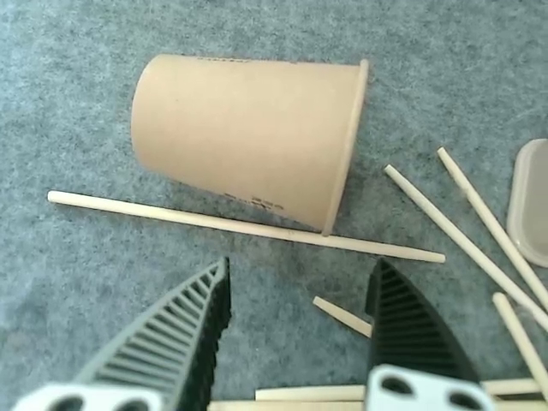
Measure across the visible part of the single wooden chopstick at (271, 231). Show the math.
Physical size: about 18.5 cm
Edge pixels: (47, 195), (444, 259)
Size in pixels = sqrt((444 - 47)^2 + (259 - 195)^2) = 402 px
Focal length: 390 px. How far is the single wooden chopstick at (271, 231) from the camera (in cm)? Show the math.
Distance from the camera = focal length * physical size / size in pixels = 390 * 18.5 / 402 = 17.9 cm
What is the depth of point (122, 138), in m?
0.19
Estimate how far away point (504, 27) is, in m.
0.21
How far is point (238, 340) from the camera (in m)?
0.17
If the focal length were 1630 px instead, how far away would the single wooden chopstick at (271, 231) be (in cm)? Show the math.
Distance from the camera = focal length * physical size / size in pixels = 1630 * 18.5 / 402 = 75.0 cm
